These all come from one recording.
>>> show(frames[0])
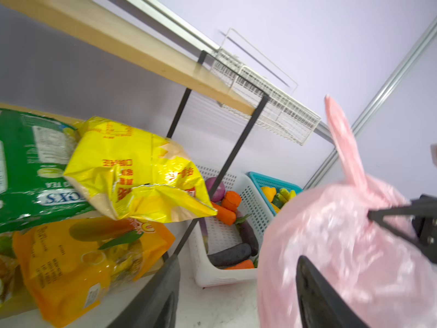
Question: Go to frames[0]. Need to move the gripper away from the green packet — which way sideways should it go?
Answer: right

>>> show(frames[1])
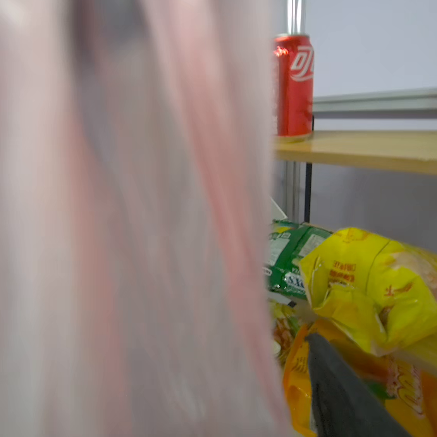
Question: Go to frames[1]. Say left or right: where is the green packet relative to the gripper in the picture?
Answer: right

